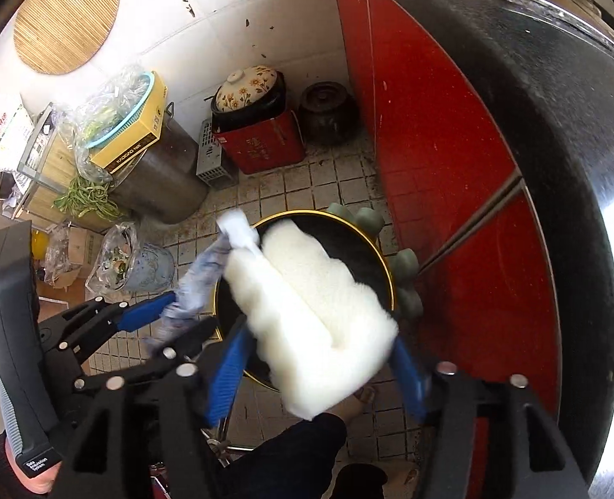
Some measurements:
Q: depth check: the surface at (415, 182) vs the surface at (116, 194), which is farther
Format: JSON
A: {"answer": "surface at (116, 194)"}
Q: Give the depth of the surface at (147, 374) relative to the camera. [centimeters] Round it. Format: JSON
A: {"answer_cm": 7}
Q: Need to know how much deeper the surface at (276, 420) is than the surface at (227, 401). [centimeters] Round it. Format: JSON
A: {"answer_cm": 67}
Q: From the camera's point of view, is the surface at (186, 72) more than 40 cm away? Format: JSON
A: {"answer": true}
